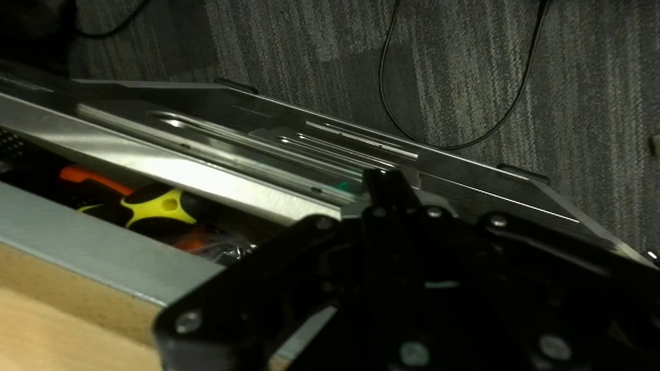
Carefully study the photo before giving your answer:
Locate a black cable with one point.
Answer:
(463, 146)

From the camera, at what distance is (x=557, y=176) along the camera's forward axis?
91.7cm

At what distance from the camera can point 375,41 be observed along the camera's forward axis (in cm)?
94.7

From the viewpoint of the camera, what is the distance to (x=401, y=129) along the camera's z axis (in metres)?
0.974
